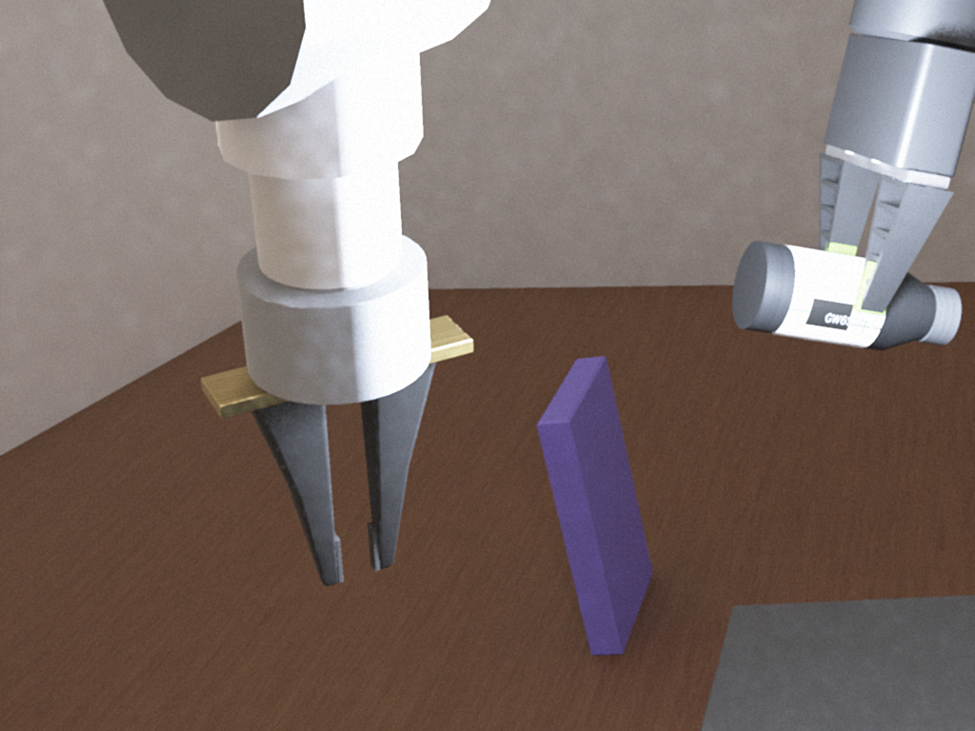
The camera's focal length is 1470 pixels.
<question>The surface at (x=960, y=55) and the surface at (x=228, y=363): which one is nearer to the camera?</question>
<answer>The surface at (x=960, y=55).</answer>
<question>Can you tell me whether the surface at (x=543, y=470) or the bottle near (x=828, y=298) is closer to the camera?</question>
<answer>The bottle near (x=828, y=298).</answer>
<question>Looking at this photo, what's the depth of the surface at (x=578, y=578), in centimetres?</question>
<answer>222 centimeters.</answer>
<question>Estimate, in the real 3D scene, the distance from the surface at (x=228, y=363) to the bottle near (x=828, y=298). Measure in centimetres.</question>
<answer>351 centimeters.</answer>
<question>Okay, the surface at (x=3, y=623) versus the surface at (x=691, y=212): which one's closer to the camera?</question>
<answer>The surface at (x=3, y=623).</answer>
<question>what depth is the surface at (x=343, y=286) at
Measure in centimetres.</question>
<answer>52 centimeters.</answer>
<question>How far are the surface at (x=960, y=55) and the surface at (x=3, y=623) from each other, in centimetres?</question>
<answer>256 centimeters.</answer>
